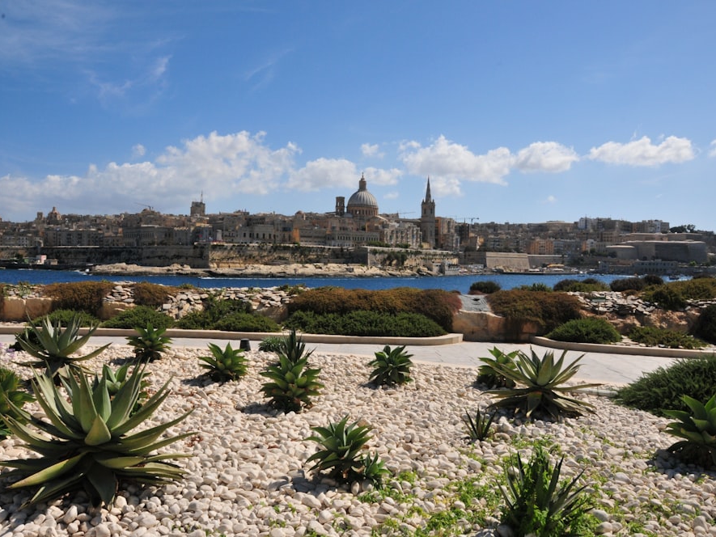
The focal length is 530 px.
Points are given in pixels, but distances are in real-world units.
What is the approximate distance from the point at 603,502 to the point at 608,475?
1.86 ft

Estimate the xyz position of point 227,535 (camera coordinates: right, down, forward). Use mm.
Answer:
(-872, 1790, 3496)

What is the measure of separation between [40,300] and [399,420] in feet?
38.4

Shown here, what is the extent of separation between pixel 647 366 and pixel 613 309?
204 inches

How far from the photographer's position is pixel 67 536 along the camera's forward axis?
336cm

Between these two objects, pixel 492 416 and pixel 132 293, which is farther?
pixel 132 293

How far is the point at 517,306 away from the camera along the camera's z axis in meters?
13.2

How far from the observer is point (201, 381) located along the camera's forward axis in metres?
7.42

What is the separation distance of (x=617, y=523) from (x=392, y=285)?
69.0 m

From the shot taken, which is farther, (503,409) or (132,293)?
(132,293)

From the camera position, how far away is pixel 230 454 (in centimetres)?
482

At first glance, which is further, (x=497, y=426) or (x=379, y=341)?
(x=379, y=341)

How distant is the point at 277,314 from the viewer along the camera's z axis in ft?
45.1

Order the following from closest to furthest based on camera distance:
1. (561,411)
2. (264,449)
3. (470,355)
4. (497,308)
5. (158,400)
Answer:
1. (158,400)
2. (264,449)
3. (561,411)
4. (470,355)
5. (497,308)

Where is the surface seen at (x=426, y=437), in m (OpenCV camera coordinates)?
(0.71, 1.75, 5.44)

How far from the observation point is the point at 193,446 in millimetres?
4938

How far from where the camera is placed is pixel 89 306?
44.6ft

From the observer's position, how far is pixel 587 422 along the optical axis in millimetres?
5901

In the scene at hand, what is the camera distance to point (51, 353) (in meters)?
6.71

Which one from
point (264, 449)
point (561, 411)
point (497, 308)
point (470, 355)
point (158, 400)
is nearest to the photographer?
point (158, 400)

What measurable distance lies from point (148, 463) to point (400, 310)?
954 centimetres

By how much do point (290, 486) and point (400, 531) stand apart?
1049 millimetres

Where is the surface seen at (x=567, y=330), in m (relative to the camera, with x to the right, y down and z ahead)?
(4.68, 1.39, 11.83)
